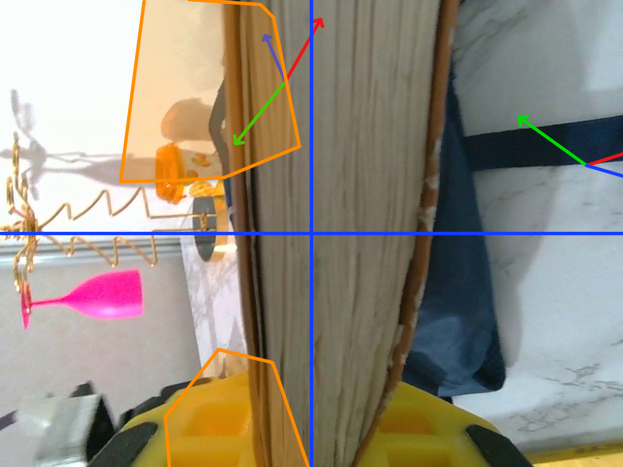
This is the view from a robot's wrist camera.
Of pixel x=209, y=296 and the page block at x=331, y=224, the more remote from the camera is pixel x=209, y=296.
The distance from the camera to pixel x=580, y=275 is 8.4 inches.
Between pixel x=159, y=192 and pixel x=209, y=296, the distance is 10.5 inches.
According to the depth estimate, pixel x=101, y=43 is 17.4 inches from the camera.
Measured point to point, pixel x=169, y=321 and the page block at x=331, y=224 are 38.4 inches apart.
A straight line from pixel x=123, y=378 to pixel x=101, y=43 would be 27.4 inches long.
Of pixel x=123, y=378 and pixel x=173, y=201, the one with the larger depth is pixel x=123, y=378.
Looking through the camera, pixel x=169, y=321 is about 37.1 inches away.
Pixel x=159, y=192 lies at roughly 23.9 inches from the camera.
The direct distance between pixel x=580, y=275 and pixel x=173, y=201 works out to 21.2 inches.
